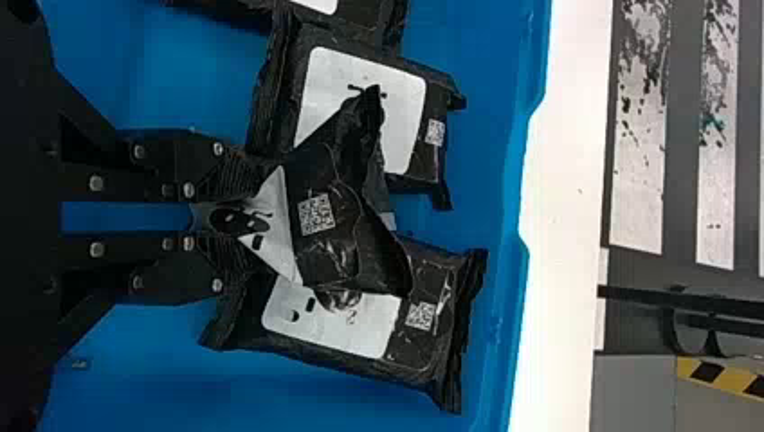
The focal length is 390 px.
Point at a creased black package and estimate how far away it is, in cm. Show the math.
Position in the image: (388, 337)
Endpoints: (238, 290), (467, 331)
Size in the image = sqrt((467 - 238)^2 + (331 - 290)^2) = 233 px
Real size ≈ 12.1 cm
Depth = focal length * real size / size in the image = 390 * 12.1 / 233 = 20.3 cm
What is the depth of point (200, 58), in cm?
21.0
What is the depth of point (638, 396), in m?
1.64
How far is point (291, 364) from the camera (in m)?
0.22
